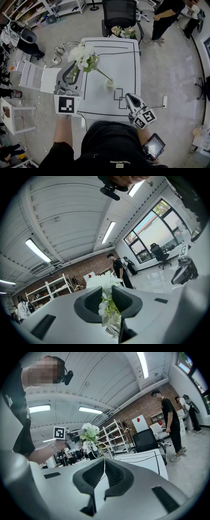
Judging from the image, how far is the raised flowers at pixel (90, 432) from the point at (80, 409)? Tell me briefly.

I get 1.81 m.

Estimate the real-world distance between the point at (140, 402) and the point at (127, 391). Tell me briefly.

Estimated: 0.86 m.

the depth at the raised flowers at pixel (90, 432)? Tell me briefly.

I'd estimate 0.30 m.

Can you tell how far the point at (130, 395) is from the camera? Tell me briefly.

Depth: 2.16 m.

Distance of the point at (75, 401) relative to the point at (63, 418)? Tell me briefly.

Roughly 1.15 m.

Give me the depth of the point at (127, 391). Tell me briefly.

About 1.84 m from the camera.

